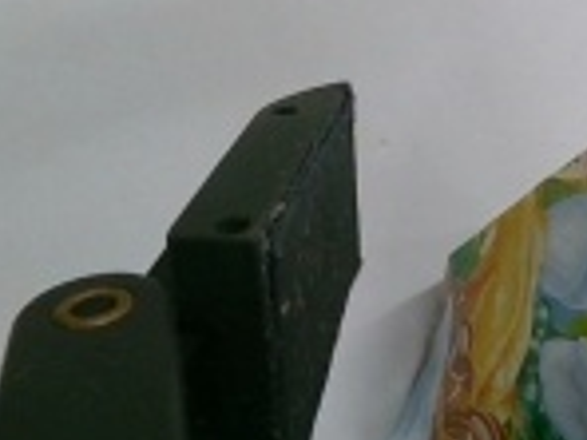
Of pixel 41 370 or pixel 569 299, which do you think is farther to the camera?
pixel 569 299

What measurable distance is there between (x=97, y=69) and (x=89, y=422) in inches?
6.91

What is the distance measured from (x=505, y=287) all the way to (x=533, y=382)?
23 millimetres

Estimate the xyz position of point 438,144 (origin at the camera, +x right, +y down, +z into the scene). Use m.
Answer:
(0.043, -0.022, 0.255)

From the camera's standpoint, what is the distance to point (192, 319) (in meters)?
0.08

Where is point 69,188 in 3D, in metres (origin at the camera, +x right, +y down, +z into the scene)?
(-0.050, -0.008, 0.217)

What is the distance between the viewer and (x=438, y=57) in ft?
0.87

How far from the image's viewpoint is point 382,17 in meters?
0.26

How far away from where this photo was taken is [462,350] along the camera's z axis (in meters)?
0.19

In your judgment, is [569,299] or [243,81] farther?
[243,81]

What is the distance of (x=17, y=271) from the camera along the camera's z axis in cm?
20.7

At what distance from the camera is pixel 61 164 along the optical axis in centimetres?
21.8

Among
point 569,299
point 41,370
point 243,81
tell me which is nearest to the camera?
point 41,370

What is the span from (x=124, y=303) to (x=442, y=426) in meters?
0.13

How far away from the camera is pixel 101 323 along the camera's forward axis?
7.5cm

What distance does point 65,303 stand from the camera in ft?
0.26

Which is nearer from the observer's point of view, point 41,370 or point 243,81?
point 41,370

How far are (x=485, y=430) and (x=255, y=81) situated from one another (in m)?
0.11

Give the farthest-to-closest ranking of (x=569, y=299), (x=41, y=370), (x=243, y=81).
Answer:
(x=243, y=81) → (x=569, y=299) → (x=41, y=370)

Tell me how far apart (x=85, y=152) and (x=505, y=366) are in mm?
112

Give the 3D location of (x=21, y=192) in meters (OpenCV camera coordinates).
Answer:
(-0.059, -0.007, 0.213)

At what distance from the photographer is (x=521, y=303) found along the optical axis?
0.586 ft

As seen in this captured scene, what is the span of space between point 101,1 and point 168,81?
0.03 meters
